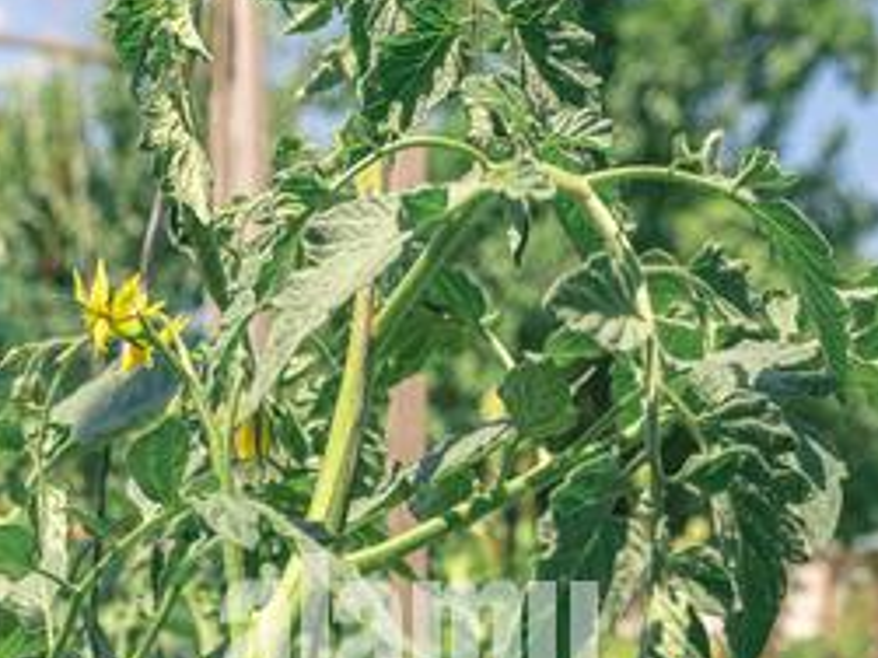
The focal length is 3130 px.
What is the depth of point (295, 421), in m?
1.281
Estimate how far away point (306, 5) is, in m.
1.226
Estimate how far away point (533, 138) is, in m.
1.127
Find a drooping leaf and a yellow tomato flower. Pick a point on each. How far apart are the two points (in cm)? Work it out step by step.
Drooping leaf: pixel (166, 85), depth ~ 119.0 cm
Yellow tomato flower: pixel (124, 316), depth ~ 121.1 cm
Offset across the image ~ 8.7 cm
Depth offset = 121.1 - 119.0 = 2.1 cm
Total distance = sqrt(offset across the image**2 + depth offset**2) = sqrt(8.7**2 + 2.1**2) = 8.9 cm
